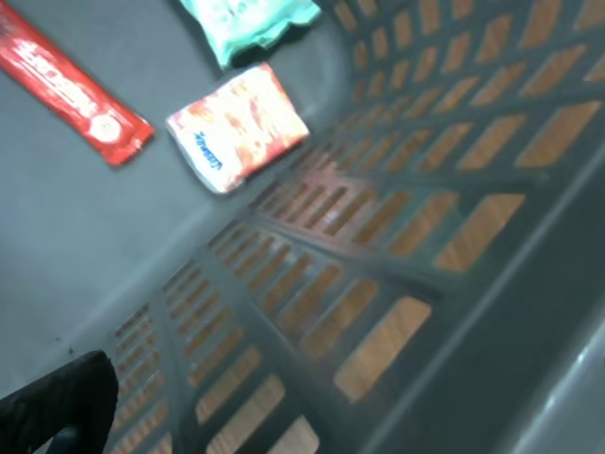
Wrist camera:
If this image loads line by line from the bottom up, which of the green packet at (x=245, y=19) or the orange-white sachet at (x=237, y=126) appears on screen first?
the orange-white sachet

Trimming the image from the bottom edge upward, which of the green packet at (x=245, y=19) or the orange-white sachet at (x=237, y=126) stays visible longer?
the green packet

